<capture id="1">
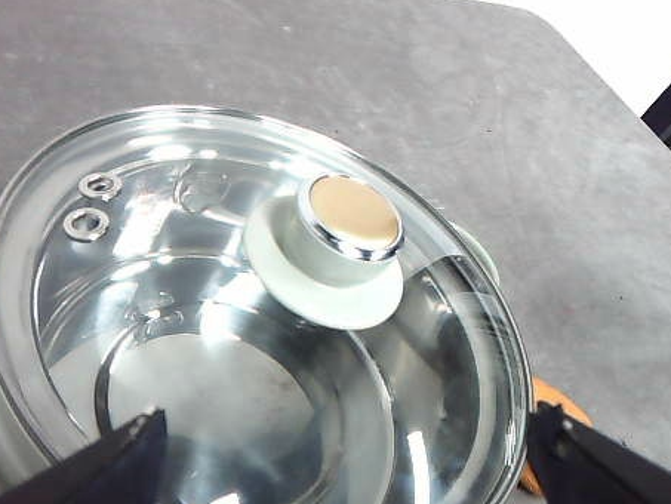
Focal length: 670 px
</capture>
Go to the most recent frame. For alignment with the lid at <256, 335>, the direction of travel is left.
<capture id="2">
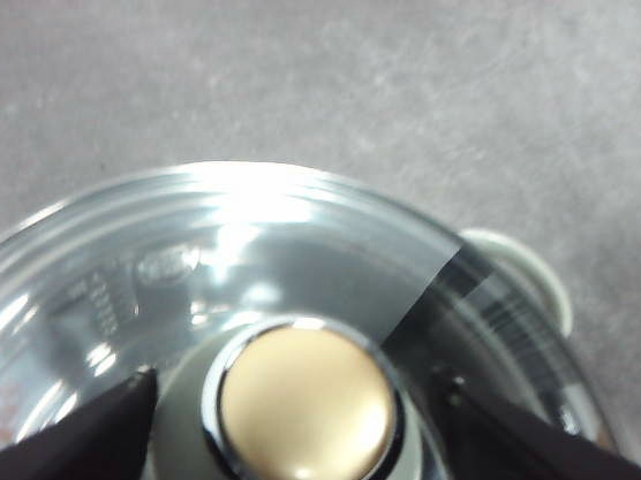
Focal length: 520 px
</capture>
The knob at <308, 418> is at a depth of 11.4 cm.
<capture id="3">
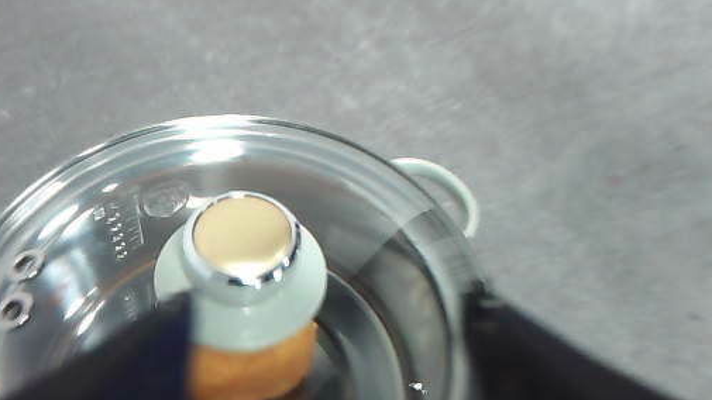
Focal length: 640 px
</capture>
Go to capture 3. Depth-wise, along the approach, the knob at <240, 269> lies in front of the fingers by 9.4 cm.
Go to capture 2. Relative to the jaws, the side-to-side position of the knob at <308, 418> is 0.3 cm right.
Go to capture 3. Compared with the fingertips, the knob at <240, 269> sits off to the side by 3.3 cm left.
